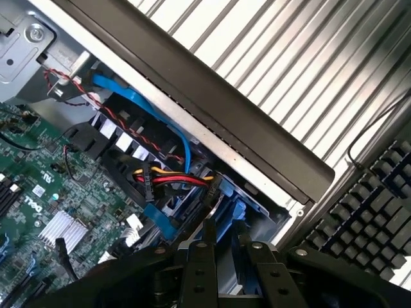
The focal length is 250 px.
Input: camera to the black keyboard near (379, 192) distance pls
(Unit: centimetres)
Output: Approx. 33.2cm
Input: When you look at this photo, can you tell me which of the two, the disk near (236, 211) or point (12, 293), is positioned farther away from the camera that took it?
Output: Point (12, 293)
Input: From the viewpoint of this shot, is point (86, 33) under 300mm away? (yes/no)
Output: Yes
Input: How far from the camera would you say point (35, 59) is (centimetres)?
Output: Approx. 24.6cm
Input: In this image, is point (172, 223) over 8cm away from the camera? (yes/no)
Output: Yes
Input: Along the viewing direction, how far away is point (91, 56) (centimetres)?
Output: Approx. 18.8cm
